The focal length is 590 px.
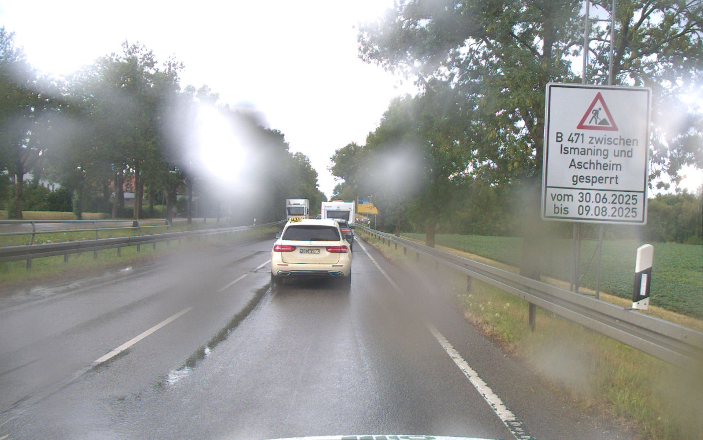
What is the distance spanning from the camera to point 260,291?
1247 cm

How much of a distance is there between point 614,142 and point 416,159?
21885mm

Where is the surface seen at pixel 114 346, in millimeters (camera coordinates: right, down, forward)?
(-2822, 1441, 6882)

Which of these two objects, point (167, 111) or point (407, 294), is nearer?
point (407, 294)

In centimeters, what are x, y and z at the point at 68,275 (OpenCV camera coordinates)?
(-704, 138, 1442)

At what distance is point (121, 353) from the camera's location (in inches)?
260

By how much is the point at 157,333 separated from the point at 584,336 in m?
5.58

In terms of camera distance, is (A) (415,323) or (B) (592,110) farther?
(B) (592,110)

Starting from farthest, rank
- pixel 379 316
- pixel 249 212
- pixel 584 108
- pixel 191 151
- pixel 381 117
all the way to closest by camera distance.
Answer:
pixel 249 212 > pixel 191 151 > pixel 381 117 > pixel 584 108 > pixel 379 316

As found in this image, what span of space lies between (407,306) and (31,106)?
44783 mm

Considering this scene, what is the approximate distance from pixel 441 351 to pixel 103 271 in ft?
39.9

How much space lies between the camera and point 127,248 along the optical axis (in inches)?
940

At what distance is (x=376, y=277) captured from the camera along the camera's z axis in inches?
613

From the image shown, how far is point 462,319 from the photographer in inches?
361

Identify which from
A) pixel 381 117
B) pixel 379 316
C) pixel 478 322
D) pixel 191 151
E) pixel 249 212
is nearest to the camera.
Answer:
pixel 478 322

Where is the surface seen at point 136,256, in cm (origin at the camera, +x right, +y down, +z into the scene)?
(-748, 130, 2005)

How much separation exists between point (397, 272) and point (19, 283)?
30.7 feet

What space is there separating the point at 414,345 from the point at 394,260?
46.6 ft

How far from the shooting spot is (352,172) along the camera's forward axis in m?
72.5

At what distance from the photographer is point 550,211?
441 inches

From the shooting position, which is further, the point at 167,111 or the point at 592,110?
the point at 167,111

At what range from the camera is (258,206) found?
2629 inches

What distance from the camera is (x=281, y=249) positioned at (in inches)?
499
